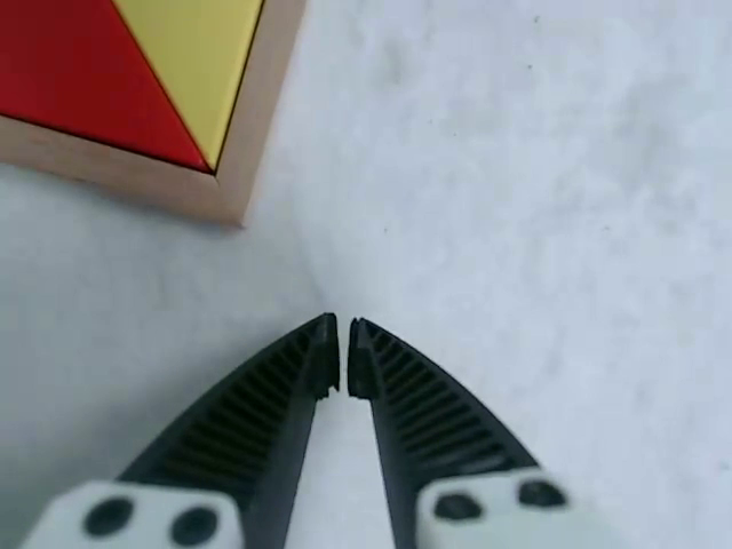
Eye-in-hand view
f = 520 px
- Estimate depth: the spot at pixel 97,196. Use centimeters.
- The spot at pixel 97,196 sits about 14.3cm away.
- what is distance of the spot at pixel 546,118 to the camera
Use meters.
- Roughly 0.153m from the viewpoint.
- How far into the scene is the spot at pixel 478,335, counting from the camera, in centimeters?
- Depth: 15.0cm.
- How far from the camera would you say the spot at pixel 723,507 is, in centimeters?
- It's about 15.3cm away.
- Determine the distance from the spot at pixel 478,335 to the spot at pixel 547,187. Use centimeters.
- That's roughly 4.8cm.
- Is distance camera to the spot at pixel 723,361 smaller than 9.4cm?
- No.
